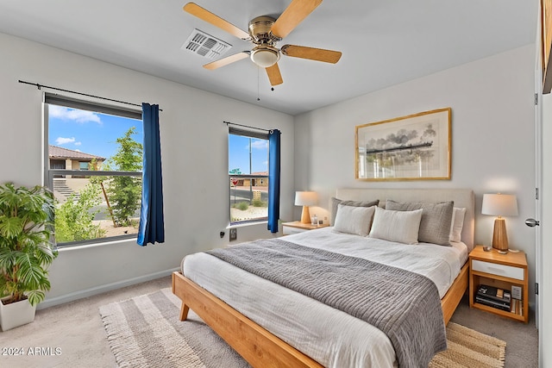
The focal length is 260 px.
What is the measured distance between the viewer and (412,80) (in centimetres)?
332

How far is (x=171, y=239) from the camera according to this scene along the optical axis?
340 centimetres

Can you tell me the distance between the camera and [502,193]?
270cm

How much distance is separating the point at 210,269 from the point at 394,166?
8.92ft

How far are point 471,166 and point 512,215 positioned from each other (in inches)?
25.7

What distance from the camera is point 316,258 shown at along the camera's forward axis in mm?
2186

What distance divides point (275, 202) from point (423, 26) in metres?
3.02

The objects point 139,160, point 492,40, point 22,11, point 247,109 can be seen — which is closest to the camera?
point 22,11

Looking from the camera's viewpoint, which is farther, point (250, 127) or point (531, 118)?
point (250, 127)

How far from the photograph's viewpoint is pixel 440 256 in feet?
7.30

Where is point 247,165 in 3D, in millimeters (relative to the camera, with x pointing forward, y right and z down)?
(4387, -469, -318)

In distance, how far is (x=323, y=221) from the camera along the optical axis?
4.34 m

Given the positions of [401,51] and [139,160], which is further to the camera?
[139,160]

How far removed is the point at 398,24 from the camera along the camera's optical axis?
2.20m

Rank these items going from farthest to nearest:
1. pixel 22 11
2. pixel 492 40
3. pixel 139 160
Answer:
pixel 139 160 > pixel 492 40 > pixel 22 11

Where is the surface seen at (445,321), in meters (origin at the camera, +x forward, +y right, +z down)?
(1.85, 1.19, 0.97)

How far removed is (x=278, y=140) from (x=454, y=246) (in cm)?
288

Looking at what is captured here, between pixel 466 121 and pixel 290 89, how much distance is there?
215 cm

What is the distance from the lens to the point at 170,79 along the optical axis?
3344 millimetres

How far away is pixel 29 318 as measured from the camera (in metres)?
2.27

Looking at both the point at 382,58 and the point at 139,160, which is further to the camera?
the point at 139,160

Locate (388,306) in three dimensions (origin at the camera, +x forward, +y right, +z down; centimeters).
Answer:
(135, 58, 63)

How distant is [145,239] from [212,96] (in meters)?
2.14
